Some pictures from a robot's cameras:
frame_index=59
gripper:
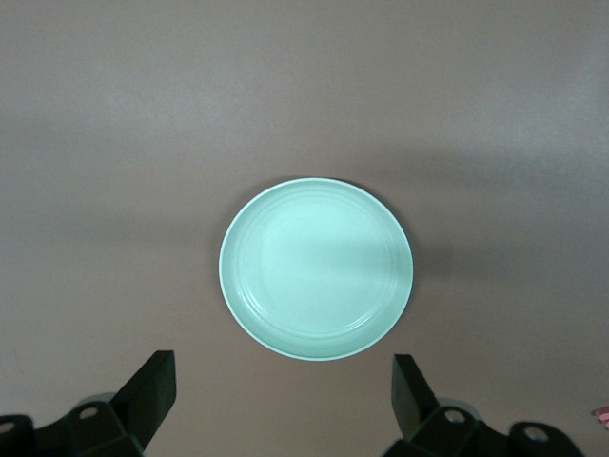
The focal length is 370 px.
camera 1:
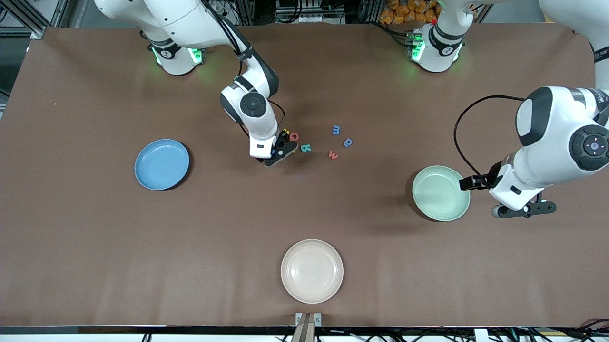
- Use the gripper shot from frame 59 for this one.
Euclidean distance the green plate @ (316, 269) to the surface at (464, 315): 7 inches
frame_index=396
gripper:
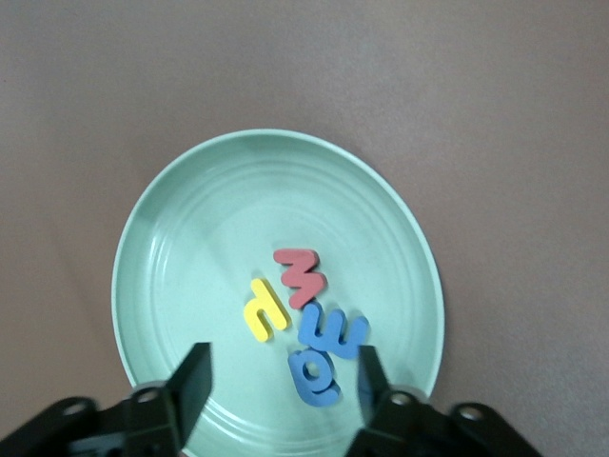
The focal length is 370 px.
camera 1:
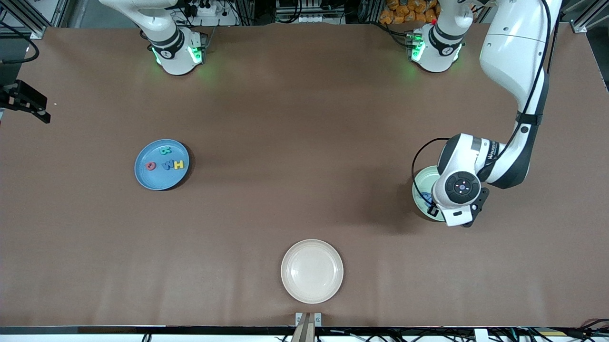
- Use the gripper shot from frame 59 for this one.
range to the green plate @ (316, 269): 16 inches
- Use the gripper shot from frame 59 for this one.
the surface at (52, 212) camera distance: 16 inches
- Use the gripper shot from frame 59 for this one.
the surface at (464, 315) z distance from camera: 16 inches
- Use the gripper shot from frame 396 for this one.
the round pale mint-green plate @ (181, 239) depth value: 9 inches
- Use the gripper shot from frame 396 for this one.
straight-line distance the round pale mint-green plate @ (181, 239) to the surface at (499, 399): 8 inches
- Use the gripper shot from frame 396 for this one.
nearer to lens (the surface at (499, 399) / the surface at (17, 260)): the surface at (499, 399)
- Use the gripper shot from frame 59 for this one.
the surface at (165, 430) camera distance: 19 inches
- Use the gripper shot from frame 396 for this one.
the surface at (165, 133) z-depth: 10 inches
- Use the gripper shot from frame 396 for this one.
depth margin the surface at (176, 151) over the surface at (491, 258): 2 inches
